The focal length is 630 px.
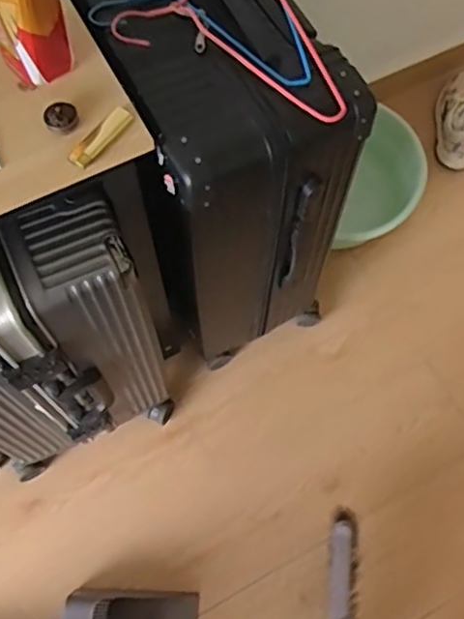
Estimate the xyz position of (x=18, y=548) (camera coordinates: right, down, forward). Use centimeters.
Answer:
(-38.4, 43.1, 114.1)

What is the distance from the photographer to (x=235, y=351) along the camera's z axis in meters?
1.272

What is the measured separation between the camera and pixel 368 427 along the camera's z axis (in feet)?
4.057

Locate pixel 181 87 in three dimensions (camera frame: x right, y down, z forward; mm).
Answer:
(-60, -261, 743)

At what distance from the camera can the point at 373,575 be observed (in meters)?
1.137

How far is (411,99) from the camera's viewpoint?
59.41 inches

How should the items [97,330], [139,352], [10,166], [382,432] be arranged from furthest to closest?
[382,432] > [139,352] > [97,330] > [10,166]

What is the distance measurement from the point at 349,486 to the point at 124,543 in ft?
1.421

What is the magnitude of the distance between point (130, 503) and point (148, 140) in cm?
75.9

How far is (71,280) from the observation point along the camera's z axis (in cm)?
69.4

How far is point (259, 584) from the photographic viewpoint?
44.48 inches

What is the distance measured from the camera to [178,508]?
1.183 meters

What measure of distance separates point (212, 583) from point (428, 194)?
0.951 metres

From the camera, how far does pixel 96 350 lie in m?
0.845

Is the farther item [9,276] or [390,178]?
[390,178]

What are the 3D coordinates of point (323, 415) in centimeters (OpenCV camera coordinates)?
(18.1, 20.9, 124.6)

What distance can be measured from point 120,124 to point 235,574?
2.728 feet

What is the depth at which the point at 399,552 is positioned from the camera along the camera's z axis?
3.803ft

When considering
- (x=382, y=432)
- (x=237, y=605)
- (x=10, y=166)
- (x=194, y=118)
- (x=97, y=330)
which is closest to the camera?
(x=10, y=166)

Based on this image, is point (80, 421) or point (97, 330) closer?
point (97, 330)

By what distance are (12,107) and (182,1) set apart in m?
0.261

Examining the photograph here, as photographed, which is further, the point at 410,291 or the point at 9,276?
the point at 410,291

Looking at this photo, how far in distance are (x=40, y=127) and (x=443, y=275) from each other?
0.961 m
